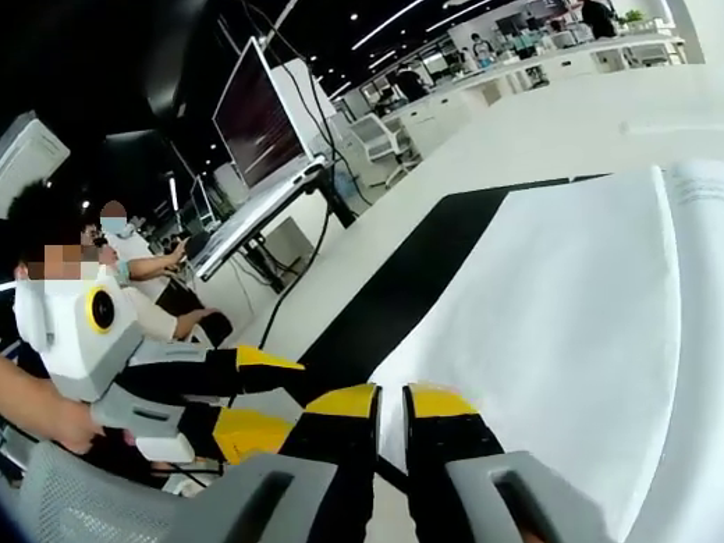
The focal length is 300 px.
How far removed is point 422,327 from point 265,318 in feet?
0.920

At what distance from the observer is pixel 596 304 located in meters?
0.130

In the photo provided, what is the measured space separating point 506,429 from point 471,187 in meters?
0.334

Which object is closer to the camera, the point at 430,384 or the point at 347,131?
the point at 430,384

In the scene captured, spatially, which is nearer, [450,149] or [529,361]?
[529,361]

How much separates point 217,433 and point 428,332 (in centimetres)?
15.7

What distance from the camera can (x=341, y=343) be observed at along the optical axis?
26.6cm

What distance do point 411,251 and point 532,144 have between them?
11.02 inches

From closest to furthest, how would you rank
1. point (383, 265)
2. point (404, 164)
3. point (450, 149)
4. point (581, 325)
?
point (581, 325), point (383, 265), point (450, 149), point (404, 164)

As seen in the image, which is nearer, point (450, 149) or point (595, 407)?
point (595, 407)

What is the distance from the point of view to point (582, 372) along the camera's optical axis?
0.109m

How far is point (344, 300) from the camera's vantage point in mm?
328

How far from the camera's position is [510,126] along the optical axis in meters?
0.512

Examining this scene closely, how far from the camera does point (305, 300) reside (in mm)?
389

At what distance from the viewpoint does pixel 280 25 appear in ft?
8.746

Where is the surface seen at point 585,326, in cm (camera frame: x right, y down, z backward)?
(12.3, 3.2, -12.7)

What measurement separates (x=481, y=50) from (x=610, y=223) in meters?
5.874

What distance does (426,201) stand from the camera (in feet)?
1.380

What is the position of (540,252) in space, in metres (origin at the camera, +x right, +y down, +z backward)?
(0.138, -0.014, -0.197)

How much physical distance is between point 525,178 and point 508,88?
3.005m

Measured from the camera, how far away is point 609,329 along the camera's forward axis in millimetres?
114

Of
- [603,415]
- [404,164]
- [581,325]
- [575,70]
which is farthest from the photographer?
[404,164]

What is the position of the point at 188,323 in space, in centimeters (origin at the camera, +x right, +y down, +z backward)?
(-79.4, 24.3, -116.2)
